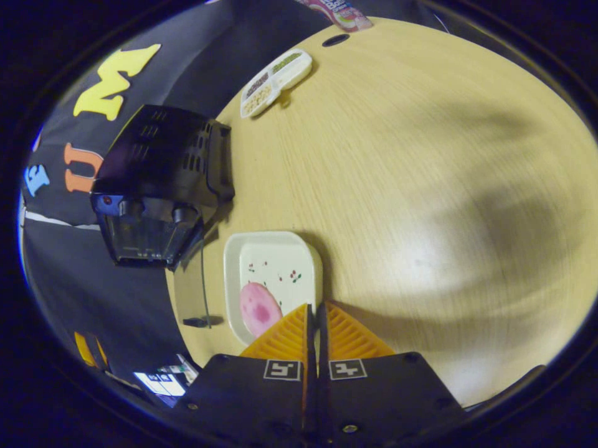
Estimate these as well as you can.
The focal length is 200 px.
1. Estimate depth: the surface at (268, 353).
81 millimeters
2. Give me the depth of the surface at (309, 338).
95 millimeters
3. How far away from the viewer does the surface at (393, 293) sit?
106 millimeters
